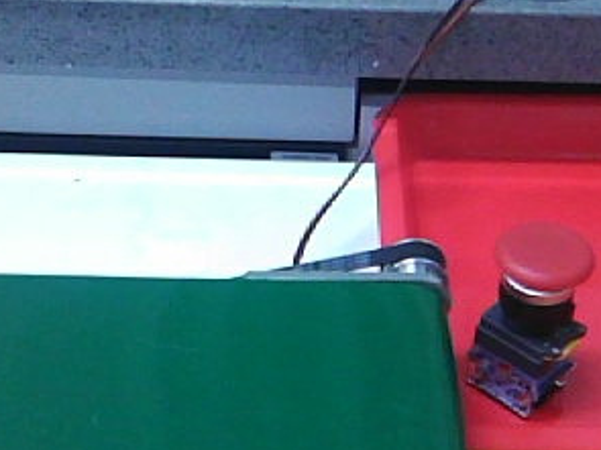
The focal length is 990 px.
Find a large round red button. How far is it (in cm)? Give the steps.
Location: (547, 257)
Edge pixels: (498, 257), (593, 257)
Size in pixels = 593 - 498 = 95 px
Actual size ≈ 3.6 cm
Distance from the camera = focal length * actual size / size in pixels = 990 * 3.6 / 95 = 37.5 cm
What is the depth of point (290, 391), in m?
0.343
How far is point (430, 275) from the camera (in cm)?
38.8
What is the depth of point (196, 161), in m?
0.569
